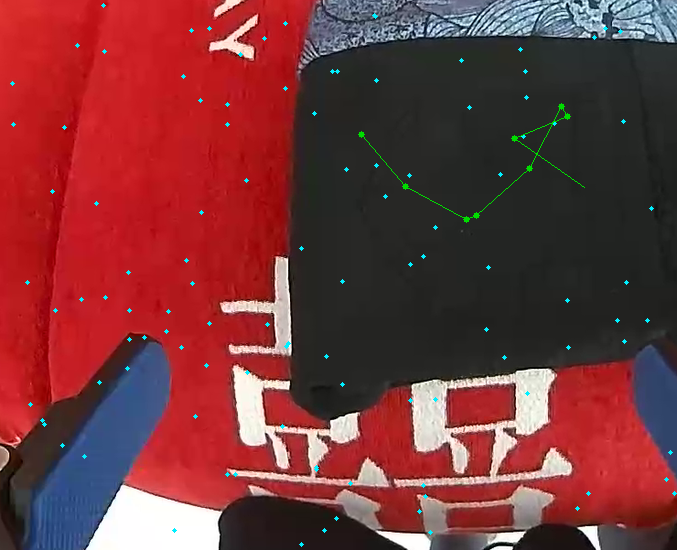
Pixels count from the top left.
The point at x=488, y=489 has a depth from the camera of 31.7cm.
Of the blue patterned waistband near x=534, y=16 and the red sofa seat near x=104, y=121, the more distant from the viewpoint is the red sofa seat.
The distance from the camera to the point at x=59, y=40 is 38.5cm.
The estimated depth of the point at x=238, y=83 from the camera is 33.6cm.
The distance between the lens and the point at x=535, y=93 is 23.5cm.
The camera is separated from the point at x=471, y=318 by 24.2cm.
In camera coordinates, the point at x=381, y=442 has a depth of 31.9cm.
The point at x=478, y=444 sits 30.9cm from the camera.
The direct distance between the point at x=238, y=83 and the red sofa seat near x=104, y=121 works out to 10.8cm.
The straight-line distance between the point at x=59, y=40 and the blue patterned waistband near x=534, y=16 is 35.9cm.
